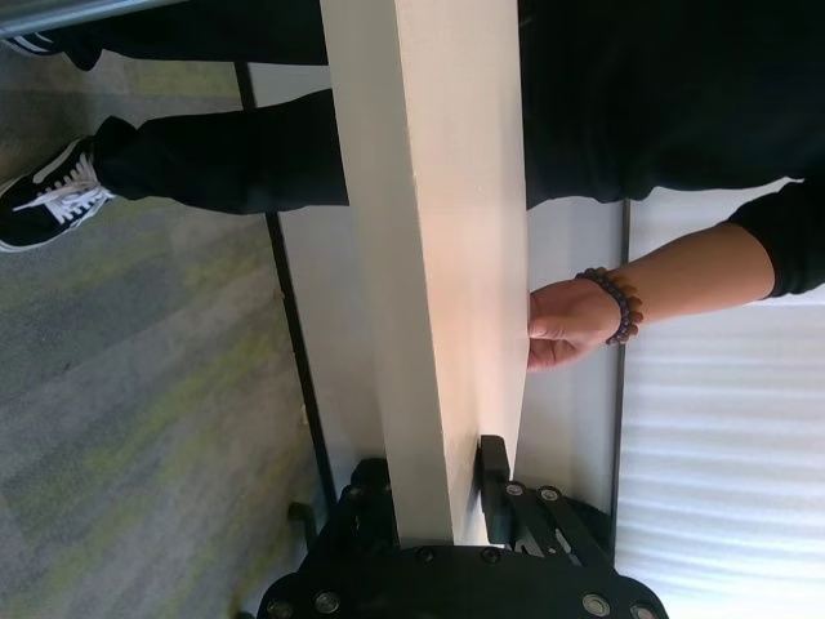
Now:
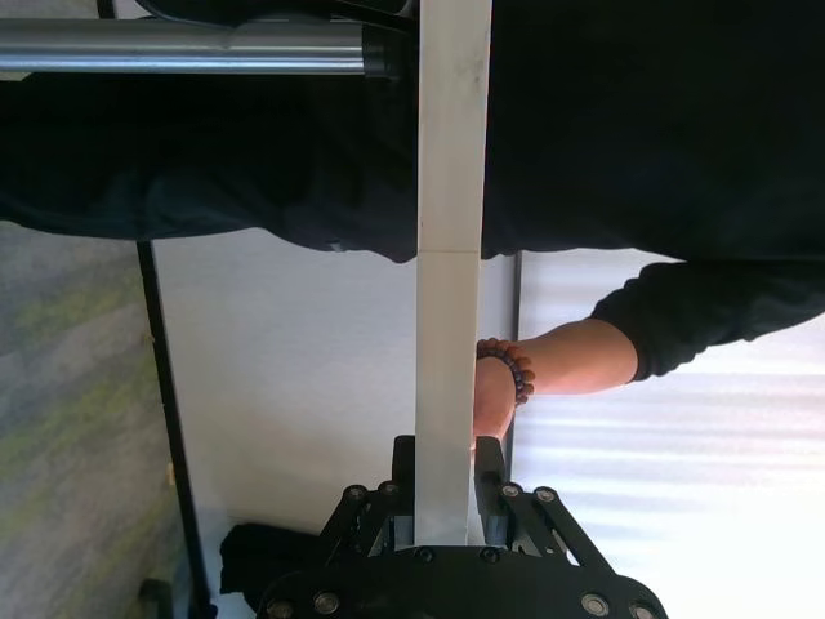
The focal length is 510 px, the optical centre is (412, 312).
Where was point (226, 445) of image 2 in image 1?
[350, 388]
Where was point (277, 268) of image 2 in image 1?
hidden
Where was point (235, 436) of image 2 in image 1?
[358, 380]
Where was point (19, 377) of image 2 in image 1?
[190, 329]
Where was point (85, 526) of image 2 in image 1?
[245, 454]
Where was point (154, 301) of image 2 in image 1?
[282, 261]
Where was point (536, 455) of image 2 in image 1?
[648, 394]
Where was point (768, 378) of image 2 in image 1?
out of view
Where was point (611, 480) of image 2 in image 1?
[728, 417]
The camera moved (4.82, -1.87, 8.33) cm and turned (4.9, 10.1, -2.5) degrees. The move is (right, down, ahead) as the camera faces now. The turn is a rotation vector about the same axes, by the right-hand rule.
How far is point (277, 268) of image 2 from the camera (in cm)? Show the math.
Same point in image 1: hidden, so can't triangulate
Depth: about 133.7 cm
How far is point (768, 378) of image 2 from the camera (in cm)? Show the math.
Same point in image 1: out of view, so can't triangulate
Depth: about 124.7 cm
